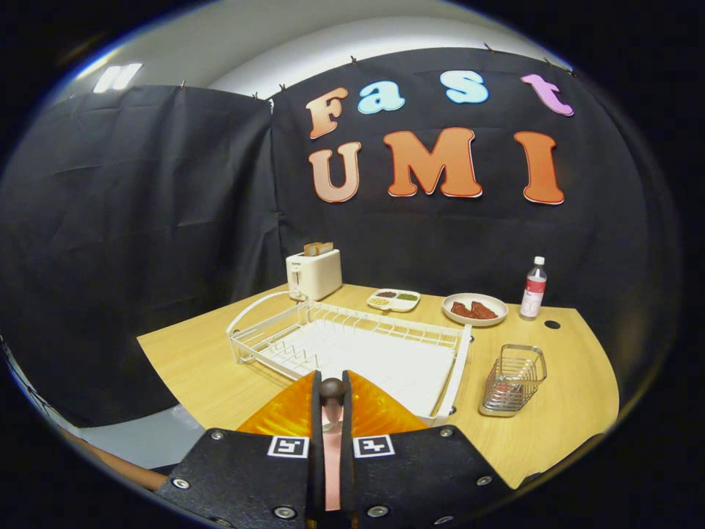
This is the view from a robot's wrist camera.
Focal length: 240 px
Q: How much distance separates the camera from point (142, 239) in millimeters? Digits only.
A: 686
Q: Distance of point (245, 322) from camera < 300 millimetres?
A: no
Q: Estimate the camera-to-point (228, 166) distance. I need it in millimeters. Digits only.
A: 955
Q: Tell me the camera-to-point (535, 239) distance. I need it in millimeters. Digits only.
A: 633
